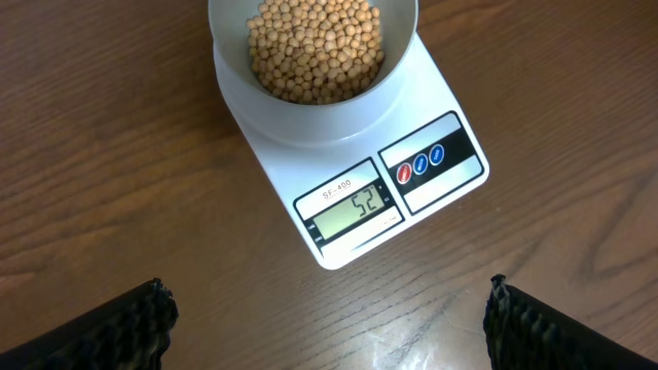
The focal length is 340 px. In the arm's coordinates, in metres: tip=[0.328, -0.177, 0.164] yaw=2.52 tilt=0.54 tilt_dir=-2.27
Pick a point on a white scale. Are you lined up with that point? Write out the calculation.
White scale: at (362, 185)
Where the gripper would land: (320, 249)
Offset right in the picture ≈ 0.031 m
Offset up in the picture ≈ 0.047 m
Picture right, in the arm's axes = (cos(yaw), sin(yaw)) = (cos(2.52), sin(2.52)) = (-0.813, 0.582)
Picture up, in the arm's axes = (-sin(yaw), cos(yaw)) = (-0.582, -0.813)
Move = offset right × picture right + offset up × picture up = 0.031 × (-0.813, 0.582) + 0.047 × (-0.582, -0.813) = (-0.053, -0.020) m
Goal = tip + move = (0.328, -0.177) + (-0.053, -0.020) = (0.275, -0.197) m
Length of the move = √((-0.053)² + (-0.020)²) = 0.057 m
Lined up (within 0.02 m)? 0.057 ≥ 0.02, so no
